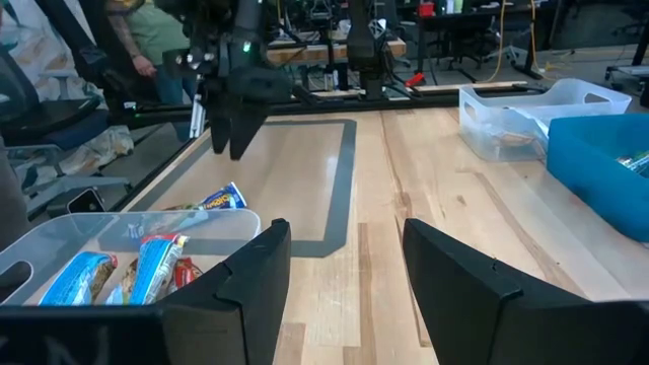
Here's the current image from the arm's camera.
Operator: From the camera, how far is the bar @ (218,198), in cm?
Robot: Approx. 41.1 cm.
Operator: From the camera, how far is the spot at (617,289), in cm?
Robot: Approx. 27.2 cm.
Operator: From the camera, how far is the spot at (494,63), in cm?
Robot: Approx. 508.6 cm.
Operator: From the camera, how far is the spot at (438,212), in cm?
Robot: Approx. 38.7 cm.
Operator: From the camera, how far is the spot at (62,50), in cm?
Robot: Approx. 242.3 cm.
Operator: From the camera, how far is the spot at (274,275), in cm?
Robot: Approx. 8.0 cm.
